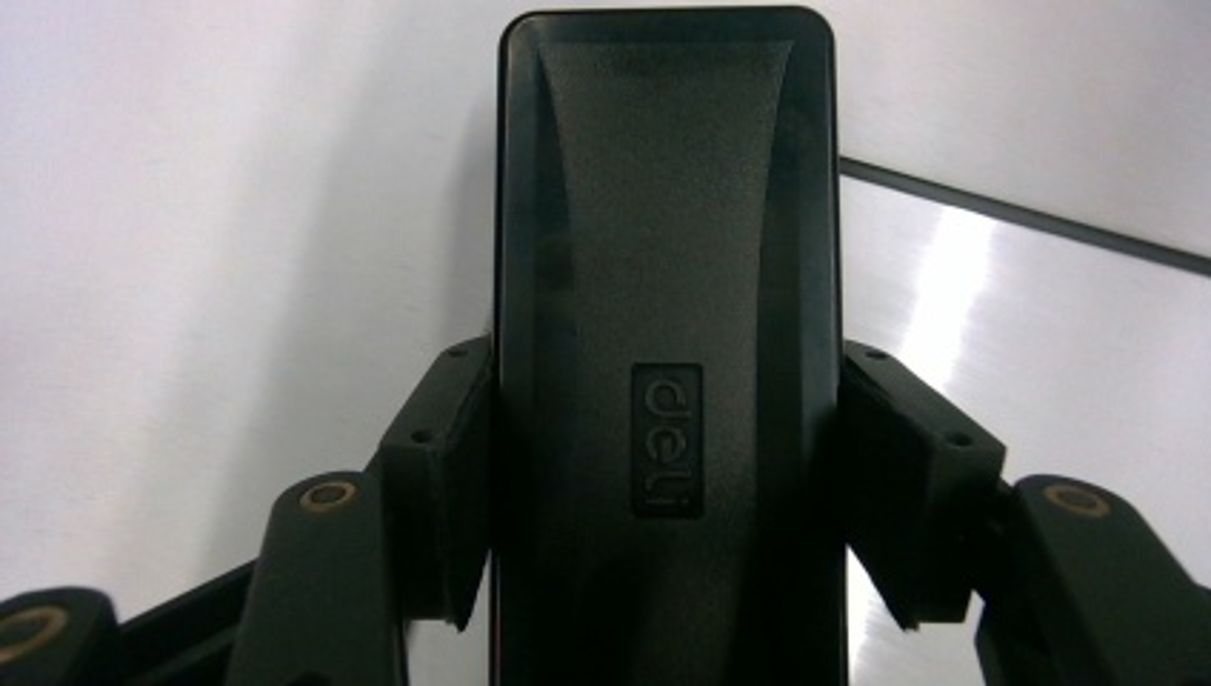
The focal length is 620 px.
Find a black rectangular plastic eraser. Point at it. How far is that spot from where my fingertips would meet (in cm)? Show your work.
Where the fingertips would meet: pixel (658, 384), depth ≈ 11.4 cm
Black rectangular plastic eraser: pixel (669, 564), depth ≈ 7.7 cm
Ahead = object depth - fingertip depth = 7.7 - 11.4 = -3.7 cm
Right of the fingertips ≈ -0.2 cm
Down from the fingertips ≈ 2.0 cm
Straight-line distance = sqrt(ahead^2 + right^2 + down^2) = sqrt((-3.7)^2 + (-0.2)^2 + 2.0^2) = 4.2 cm
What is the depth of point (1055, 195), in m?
0.12
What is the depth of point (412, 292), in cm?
13.0
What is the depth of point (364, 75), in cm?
13.3
